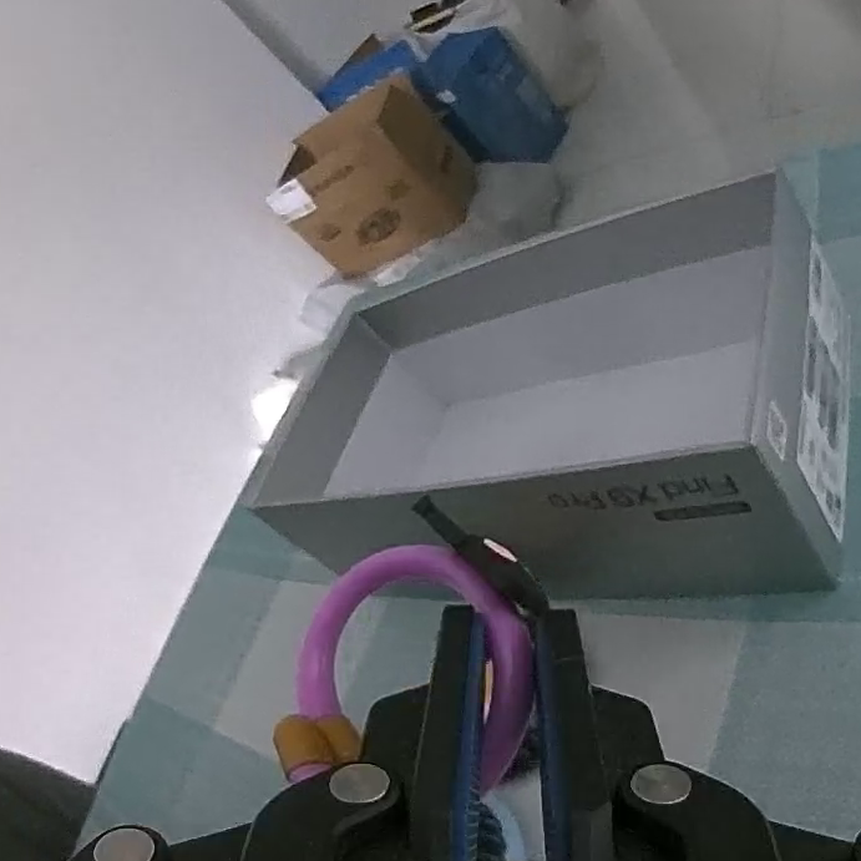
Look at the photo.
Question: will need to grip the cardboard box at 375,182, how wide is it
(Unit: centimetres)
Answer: 28.9

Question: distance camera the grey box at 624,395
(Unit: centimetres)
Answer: 26.8

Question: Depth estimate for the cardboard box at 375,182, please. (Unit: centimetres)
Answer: 112.6

